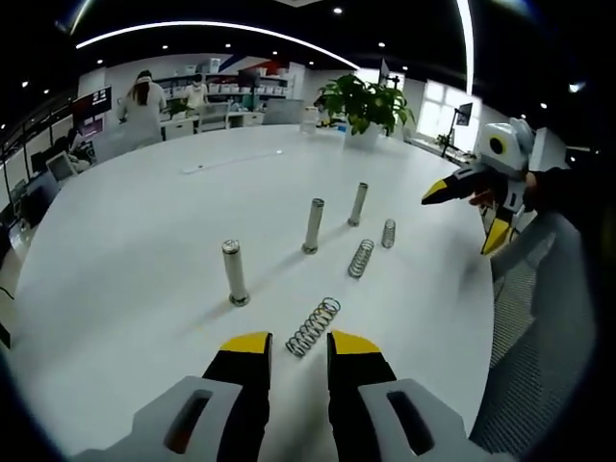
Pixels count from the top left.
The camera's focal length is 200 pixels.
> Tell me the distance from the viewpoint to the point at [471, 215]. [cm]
38.7
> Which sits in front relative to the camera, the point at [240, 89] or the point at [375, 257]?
point at [375, 257]
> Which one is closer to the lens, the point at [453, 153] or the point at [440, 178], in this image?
point at [440, 178]
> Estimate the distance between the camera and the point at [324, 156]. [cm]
56.3
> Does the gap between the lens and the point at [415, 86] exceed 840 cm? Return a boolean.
False
